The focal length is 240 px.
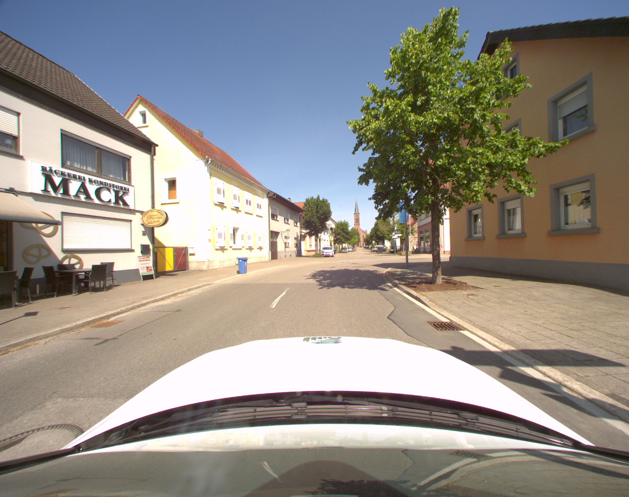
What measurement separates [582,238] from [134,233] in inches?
646

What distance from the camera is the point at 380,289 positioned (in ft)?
26.3

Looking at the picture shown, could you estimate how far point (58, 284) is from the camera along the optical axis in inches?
297

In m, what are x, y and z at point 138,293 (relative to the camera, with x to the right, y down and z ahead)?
(-5.76, 1.45, 7.88)

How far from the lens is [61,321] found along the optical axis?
5012 millimetres

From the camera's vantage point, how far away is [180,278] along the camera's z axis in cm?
1169

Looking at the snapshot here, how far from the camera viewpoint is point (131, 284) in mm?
9870

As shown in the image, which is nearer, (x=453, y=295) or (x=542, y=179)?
(x=453, y=295)

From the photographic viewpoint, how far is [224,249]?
57.1ft

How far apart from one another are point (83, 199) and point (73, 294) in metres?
3.34

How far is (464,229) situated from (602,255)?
6.15 metres

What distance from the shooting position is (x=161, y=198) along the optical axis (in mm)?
16063

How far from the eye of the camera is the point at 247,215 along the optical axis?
2087 cm

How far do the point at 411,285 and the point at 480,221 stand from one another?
655 cm

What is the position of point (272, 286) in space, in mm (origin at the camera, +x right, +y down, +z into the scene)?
(-1666, 1482, 9475)

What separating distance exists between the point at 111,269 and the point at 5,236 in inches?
103

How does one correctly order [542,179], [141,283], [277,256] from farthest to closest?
[277,256], [141,283], [542,179]

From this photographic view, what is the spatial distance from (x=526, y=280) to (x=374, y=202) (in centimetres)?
559

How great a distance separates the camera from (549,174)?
7.71 m

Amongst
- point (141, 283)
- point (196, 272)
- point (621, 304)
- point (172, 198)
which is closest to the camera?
point (621, 304)

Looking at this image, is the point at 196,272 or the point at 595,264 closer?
the point at 595,264

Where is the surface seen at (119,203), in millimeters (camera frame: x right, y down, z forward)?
(-8070, -1850, 9961)

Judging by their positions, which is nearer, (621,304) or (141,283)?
(621,304)
